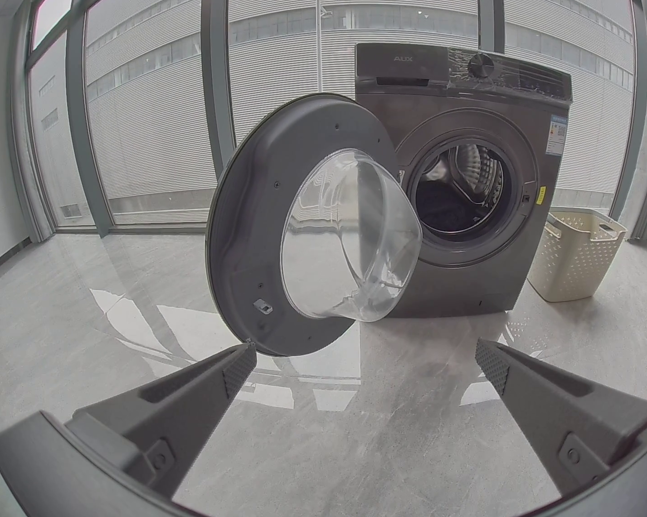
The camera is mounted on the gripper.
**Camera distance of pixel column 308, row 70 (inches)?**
~39.4 inches

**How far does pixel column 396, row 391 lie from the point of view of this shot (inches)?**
~23.4 inches

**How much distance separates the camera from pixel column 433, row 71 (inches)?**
~14.7 inches

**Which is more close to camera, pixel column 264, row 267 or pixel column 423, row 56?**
pixel column 264, row 267

